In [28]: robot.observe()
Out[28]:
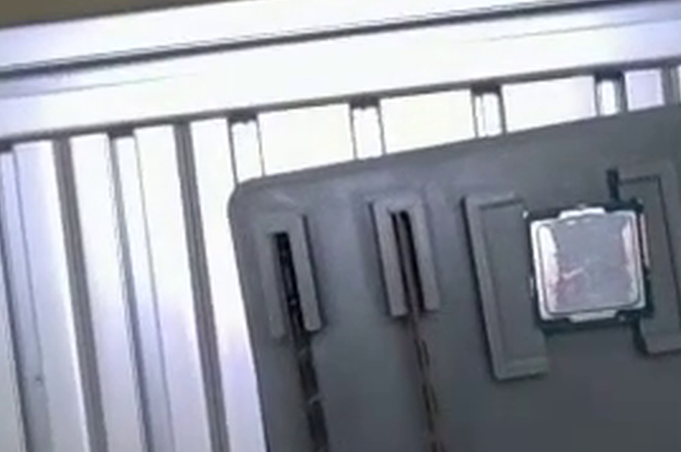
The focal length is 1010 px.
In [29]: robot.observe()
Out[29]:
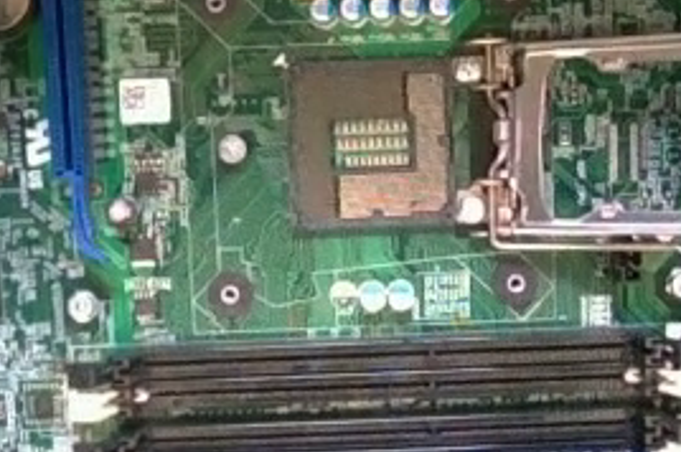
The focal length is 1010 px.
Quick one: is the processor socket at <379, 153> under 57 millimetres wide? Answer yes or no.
yes
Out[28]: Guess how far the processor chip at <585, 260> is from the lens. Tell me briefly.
The depth is 303 millimetres.
